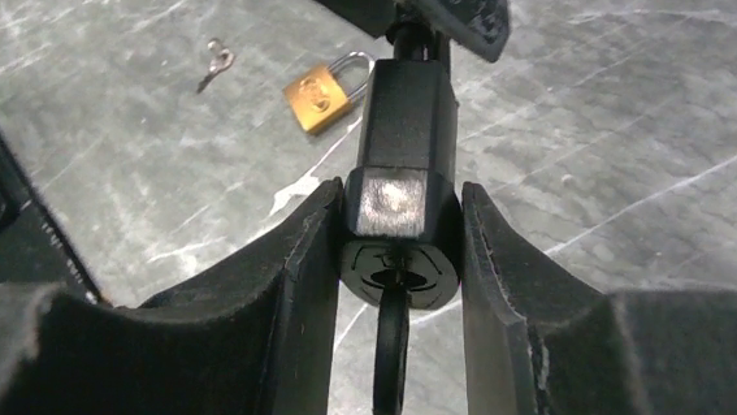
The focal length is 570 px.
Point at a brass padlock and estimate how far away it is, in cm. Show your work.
Location: (320, 102)
Opposite edges: (296, 114), (375, 60)
Size in the image = sqrt((375 - 296)^2 + (114 - 60)^2) = 96 px
Real size: about 5.9 cm
Depth = focal length * real size / size in the image = 570 * 5.9 / 96 = 35.0 cm
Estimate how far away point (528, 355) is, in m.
0.053
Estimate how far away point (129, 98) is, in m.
0.390
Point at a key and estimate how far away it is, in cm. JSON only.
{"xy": [221, 63], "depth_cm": 38.1}
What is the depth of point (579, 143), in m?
0.298
